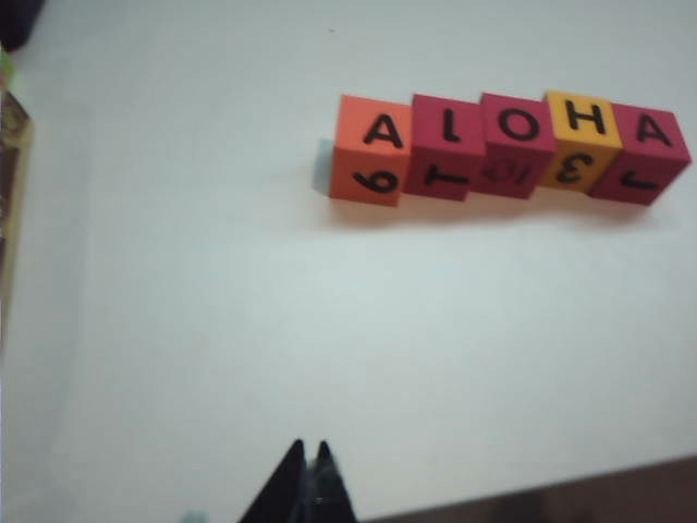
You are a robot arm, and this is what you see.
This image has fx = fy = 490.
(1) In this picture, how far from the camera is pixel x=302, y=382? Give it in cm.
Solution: 28.5 centimeters.
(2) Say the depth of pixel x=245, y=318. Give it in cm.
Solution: 30.2 centimeters.
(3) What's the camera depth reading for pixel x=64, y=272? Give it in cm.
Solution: 30.5 centimeters.
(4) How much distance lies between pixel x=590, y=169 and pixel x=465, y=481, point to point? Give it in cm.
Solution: 24.1 centimeters.
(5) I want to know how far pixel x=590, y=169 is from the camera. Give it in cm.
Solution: 36.7 centimeters.
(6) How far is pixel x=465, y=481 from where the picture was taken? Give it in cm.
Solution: 26.7 centimeters.
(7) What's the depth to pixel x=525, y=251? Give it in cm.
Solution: 35.3 centimeters.
